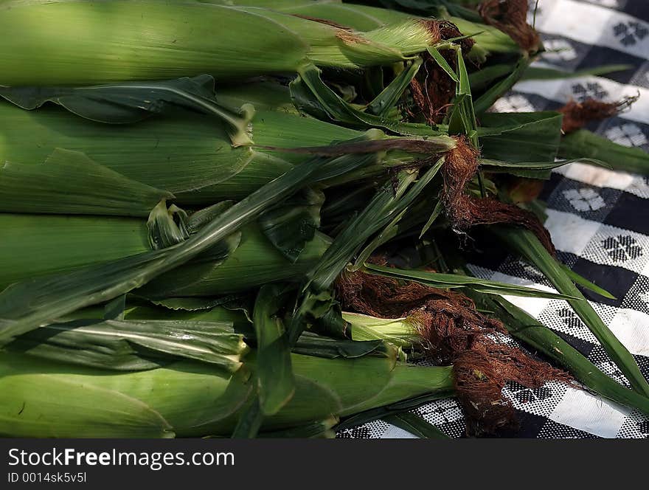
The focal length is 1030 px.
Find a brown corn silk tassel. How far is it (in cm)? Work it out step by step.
Pixel: (455, 342)
Edge pixels: (355, 271), (539, 387)
Span in the image = √((539 − 355)² + (387 − 271)²) = 218 px
Physical span ≈ 13.5 cm
Depth = focal length × physical span / span in the image = 1030 × 13.5 / 218 = 63.8 cm
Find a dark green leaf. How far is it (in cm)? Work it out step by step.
Pixel: (462, 283)
Edge pixels: (364, 268), (577, 297)
Span in the image = √((577 − 364)² + (297 − 268)²) = 215 px
Physical span ≈ 13.3 cm
Depth = focal length × physical span / span in the image = 1030 × 13.3 / 215 = 63.7 cm
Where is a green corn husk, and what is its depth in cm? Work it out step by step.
Pixel: (133, 343)
Edge pixels: (5, 345), (246, 345)
Span in the image = 246 − 5 = 241 px
Physical span ≈ 13.2 cm
Depth = focal length × physical span / span in the image = 1030 × 13.2 / 241 = 56.4 cm
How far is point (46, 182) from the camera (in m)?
0.571
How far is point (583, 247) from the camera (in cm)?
75.1
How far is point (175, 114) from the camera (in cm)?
59.2
